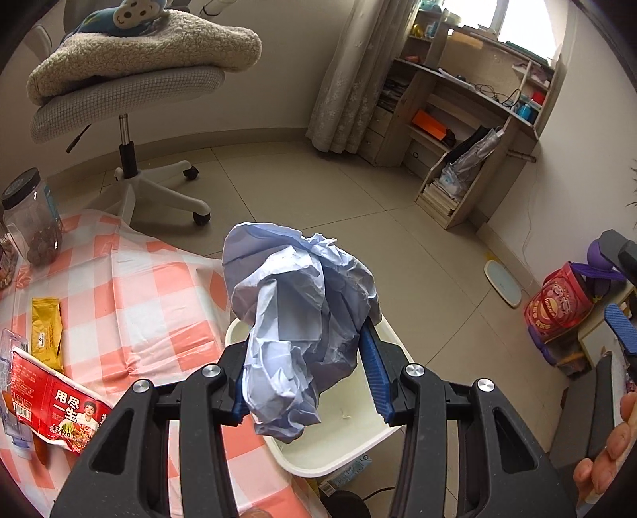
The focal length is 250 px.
far object the orange checked cloth at (131,303) vs point (479,85): point (479,85)
point (238,237) distance from lens (cm): 10.6
point (333,337) camera distance (cm): 9.9
distance point (333,337) to the orange checked cloth at (131,303) (cm): 31.1
point (236,108) distance to camera (cm): 107.2
